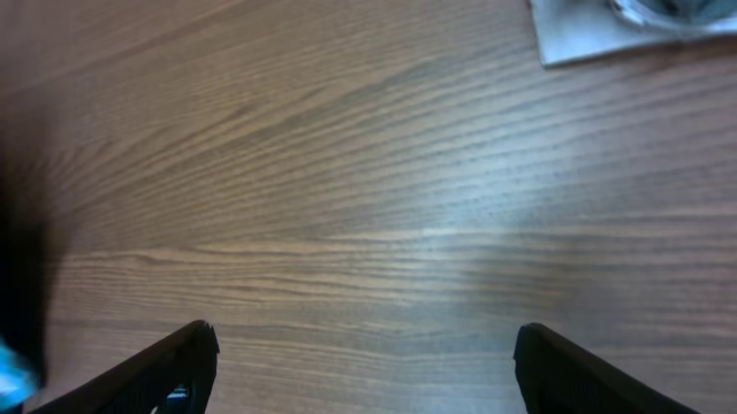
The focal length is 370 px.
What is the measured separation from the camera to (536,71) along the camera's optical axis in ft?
0.79

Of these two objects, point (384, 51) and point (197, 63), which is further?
point (197, 63)

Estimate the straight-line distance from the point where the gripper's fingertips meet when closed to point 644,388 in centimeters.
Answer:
5.7

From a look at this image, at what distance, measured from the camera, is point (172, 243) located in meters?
0.36

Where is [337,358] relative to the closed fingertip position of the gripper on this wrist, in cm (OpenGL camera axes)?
(-2.1, -8.5, -19.6)

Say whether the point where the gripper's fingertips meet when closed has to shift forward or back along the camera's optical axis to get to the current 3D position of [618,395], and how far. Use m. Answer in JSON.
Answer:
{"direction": "back", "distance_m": 0.036}

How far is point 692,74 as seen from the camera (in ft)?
0.69

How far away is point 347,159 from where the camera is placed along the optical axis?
0.952 ft

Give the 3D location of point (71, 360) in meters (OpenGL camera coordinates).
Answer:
(-0.331, -0.175, -0.417)

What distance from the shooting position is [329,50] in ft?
0.97

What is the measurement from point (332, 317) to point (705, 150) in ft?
0.86

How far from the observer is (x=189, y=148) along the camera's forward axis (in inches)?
13.86

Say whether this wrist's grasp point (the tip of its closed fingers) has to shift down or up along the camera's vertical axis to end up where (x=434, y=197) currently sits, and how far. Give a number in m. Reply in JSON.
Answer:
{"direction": "up", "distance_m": 0.041}

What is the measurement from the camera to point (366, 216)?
0.28 m

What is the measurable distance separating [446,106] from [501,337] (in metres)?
0.16

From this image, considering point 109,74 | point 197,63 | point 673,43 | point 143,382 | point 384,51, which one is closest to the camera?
point 143,382

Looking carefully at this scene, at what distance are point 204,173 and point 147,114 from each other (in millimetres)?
98

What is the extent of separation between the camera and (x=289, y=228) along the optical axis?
1.014 feet

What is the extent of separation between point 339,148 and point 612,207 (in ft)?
0.62

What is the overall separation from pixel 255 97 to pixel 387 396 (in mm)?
265

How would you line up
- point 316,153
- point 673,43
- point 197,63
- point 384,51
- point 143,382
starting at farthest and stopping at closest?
point 197,63 > point 316,153 > point 384,51 > point 673,43 > point 143,382

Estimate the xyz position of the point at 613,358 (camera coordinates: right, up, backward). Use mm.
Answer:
(149, -92, -222)

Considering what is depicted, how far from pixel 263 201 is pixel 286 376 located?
0.15 meters

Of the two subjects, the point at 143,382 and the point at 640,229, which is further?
the point at 640,229

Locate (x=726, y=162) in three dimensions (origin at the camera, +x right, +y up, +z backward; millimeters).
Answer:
(198, 23, -203)

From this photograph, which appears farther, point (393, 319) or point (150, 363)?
point (393, 319)

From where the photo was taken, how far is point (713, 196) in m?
0.20
